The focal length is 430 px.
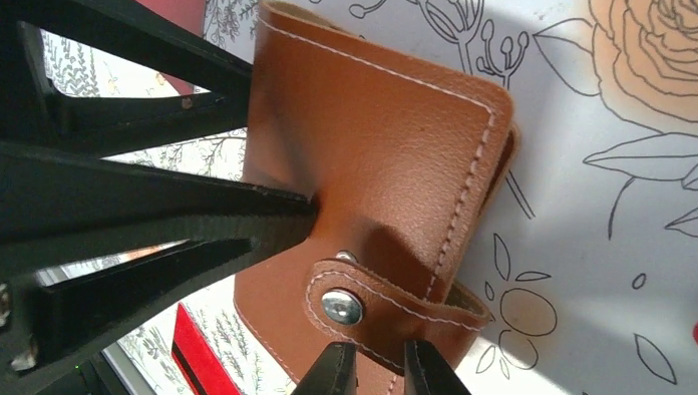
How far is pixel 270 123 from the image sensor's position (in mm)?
114

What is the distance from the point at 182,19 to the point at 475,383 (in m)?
0.161

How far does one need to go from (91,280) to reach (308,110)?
0.063 m

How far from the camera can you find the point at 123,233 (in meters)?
0.075

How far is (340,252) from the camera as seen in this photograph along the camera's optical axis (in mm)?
104

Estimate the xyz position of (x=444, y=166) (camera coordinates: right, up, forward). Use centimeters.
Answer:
(1.8, 0.6, 8.0)

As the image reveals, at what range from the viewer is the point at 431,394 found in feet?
0.213

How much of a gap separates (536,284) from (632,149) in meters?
0.033

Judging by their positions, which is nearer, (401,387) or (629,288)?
(629,288)

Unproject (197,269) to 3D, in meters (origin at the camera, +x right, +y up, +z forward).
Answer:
(-0.035, -0.017, 0.103)

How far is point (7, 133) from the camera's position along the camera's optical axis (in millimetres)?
118

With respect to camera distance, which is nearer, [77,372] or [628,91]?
[628,91]

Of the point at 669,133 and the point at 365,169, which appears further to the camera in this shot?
the point at 365,169

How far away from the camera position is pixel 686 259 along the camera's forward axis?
0.220 feet

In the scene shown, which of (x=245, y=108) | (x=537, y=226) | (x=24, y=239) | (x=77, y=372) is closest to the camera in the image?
(x=24, y=239)

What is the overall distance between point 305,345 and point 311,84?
7.1 cm

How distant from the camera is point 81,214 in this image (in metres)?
0.069

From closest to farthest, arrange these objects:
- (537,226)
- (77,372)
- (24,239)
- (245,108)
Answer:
(24,239), (537,226), (245,108), (77,372)

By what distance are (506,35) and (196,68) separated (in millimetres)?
78

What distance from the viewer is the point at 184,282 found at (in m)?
0.101

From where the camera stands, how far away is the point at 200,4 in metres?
0.157

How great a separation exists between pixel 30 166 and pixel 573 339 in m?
0.100

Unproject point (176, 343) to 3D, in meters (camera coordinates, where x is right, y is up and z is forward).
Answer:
(-0.100, -0.085, 0.253)
